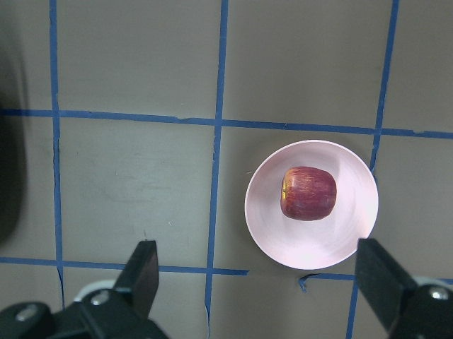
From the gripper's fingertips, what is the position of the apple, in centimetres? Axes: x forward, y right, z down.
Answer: (26.8, 8.7, -1.4)
